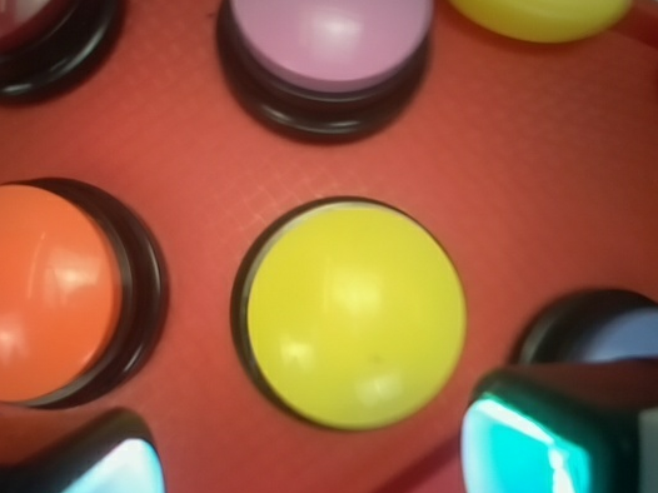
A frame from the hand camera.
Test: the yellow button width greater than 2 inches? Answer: yes
